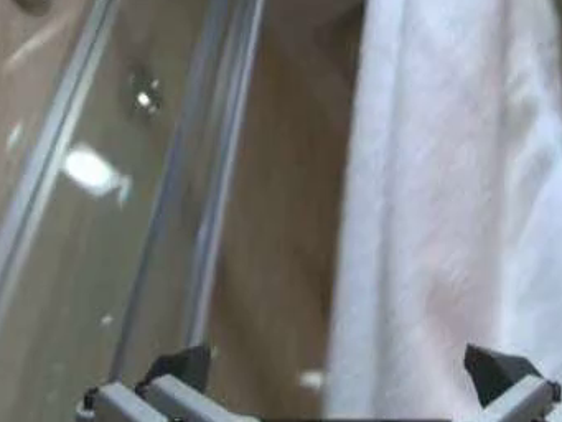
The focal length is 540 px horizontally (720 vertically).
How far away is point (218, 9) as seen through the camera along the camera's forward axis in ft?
2.46

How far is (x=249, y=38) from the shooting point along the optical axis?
2.356 ft

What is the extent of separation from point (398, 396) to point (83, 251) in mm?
703

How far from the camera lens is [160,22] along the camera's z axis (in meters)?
1.04

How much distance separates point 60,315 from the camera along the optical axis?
0.84 m

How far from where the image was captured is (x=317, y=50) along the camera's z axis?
145.8 cm

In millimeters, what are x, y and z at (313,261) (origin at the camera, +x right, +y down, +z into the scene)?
(96, 106, 1555)

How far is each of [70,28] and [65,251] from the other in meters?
0.35

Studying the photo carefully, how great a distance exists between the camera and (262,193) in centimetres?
143.6

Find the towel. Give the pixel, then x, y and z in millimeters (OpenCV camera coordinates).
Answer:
(463, 192), at (131, -11, 380)

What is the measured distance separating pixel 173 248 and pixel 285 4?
920 mm

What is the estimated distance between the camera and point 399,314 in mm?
336

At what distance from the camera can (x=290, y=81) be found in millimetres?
1641

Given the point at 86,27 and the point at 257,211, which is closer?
the point at 86,27

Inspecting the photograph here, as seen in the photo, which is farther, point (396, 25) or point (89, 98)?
point (89, 98)

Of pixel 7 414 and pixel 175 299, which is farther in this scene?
pixel 7 414

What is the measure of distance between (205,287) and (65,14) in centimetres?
68.5

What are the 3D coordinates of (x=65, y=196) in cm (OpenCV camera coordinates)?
(-35.6, -1.9, 91.0)
